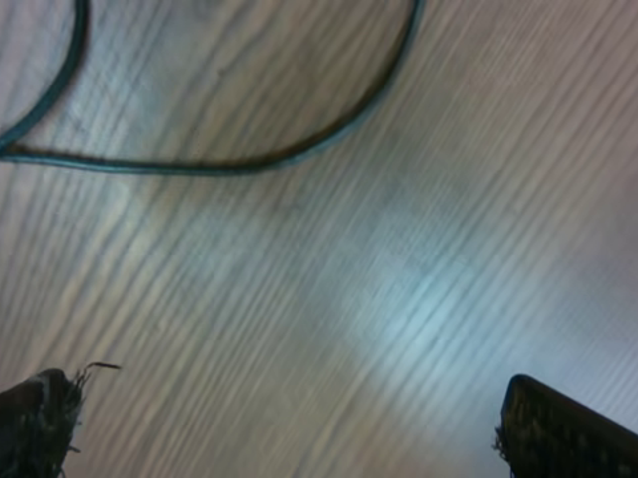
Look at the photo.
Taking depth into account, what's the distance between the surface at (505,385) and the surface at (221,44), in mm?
Around 266 millimetres, point to point.
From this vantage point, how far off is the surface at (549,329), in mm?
The camera is 281 millimetres from the surface at (549,329).
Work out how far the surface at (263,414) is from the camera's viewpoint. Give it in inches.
Somewhere near 10 inches.
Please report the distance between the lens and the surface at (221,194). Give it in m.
I'd estimate 0.21 metres.
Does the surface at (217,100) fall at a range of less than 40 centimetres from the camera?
yep
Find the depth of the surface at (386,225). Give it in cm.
Somewhere near 23 centimetres.
